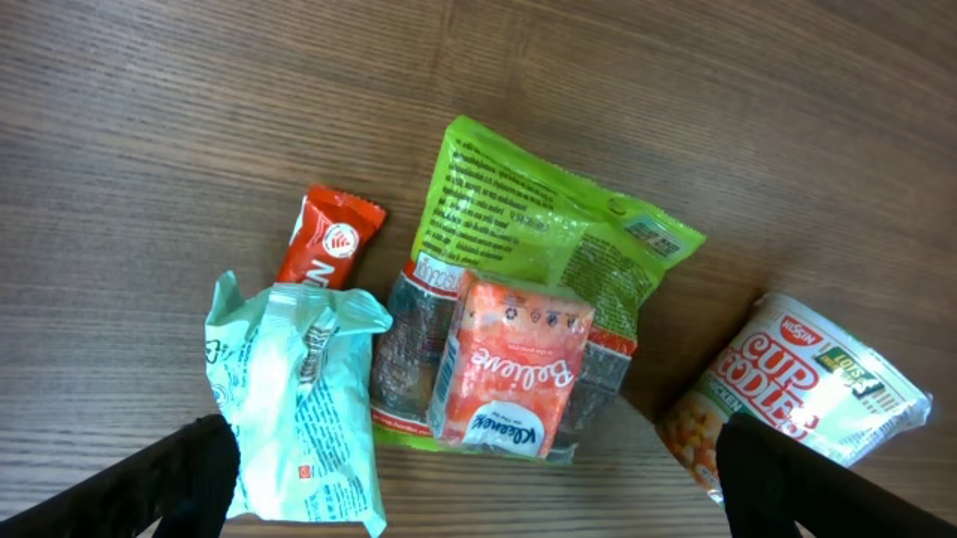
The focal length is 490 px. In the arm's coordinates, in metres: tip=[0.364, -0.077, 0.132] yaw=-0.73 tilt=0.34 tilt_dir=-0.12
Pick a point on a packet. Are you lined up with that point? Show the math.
Packet: at (287, 336)
Going straight down, the gripper lands at: (396, 272)
Gap right in the image ≈ -0.043 m
Gap up in the image ≈ -0.013 m
Image right, in the arm's axes = (cos(yaw), sin(yaw)) = (cos(-0.73), sin(-0.73)) = (0.745, -0.667)
Image up, in the arm's axes = (-sin(yaw), cos(yaw)) = (0.667, 0.745)
Move = gap right × image right + gap up × image up = -0.043 × (0.745, -0.667) + (-0.013) × (0.667, 0.745) = (-0.041, 0.019) m
Goal = tip + move = (0.364, -0.077) + (-0.041, 0.019) = (0.323, -0.058) m
Distance to move = √((-0.041)² + 0.019²) = 0.045 m
Lined up (within 0.02 m)? 0.045 ≥ 0.02, so no
